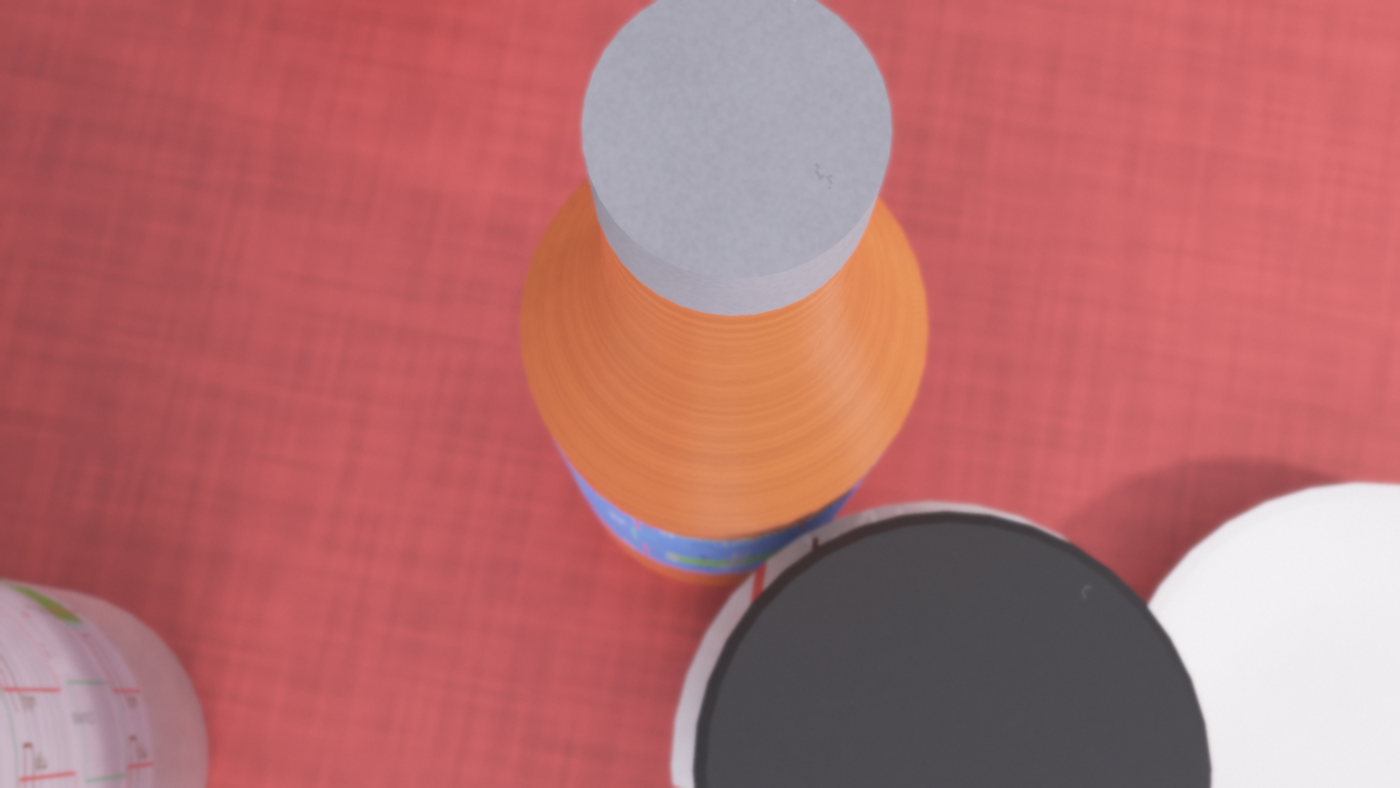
Input: Estimate the distance from the camera to pixel (920, 726). I need it in millimetres.
Output: Approximately 261 millimetres
Input: How far does the bottle at (726, 286) lie from the point of view of this shot (millimetres)?
Output: Approximately 177 millimetres
Input: How far is pixel (1389, 779) from me, looking through this camera (millimetres)?
Output: Approximately 388 millimetres
Input: What is the distance between the camera and pixel (846, 178) (millimetres)?
Output: Approximately 175 millimetres
Input: What's the depth of pixel (1036, 279) in this frame (millimetres)?
Output: Approximately 410 millimetres
